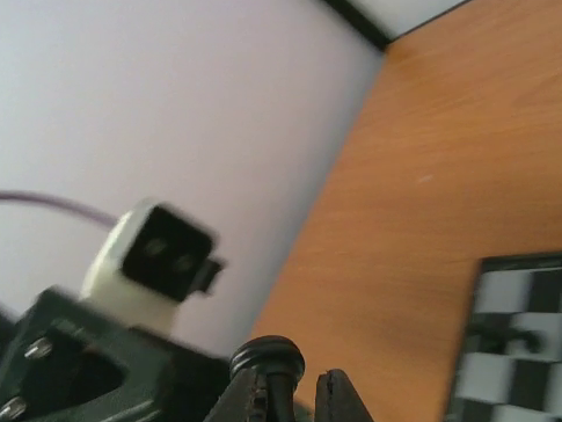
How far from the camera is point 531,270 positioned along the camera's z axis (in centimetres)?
30.9

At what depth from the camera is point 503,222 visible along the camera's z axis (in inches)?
14.66

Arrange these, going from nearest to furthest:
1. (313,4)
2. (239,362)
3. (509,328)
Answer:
1. (239,362)
2. (509,328)
3. (313,4)

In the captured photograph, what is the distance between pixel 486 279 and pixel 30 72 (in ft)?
1.896

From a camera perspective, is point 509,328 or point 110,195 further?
point 110,195

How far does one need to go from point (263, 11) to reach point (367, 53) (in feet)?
0.662

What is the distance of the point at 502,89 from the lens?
0.459 meters

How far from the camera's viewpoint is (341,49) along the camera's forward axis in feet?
2.572

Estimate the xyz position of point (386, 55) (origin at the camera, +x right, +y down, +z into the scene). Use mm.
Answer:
(170, -250, 739)

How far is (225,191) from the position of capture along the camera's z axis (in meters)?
0.689

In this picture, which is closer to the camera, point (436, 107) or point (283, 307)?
point (436, 107)

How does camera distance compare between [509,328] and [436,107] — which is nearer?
[509,328]

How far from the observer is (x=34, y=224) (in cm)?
57.9

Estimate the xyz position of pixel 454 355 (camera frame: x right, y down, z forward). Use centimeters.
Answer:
(13.5, 11.2, 34.2)

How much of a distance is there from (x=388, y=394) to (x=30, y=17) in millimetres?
608

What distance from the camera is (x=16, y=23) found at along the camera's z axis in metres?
0.579

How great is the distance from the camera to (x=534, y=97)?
41.7 cm

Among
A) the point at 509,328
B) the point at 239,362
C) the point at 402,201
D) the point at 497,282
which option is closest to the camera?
the point at 239,362

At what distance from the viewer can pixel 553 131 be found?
379 millimetres

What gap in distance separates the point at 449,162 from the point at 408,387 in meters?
0.233

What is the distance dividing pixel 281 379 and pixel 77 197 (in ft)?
1.886

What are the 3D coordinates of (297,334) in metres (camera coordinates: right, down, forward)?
(0.019, 0.148, 0.537)

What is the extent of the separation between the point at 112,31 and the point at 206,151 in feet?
0.660
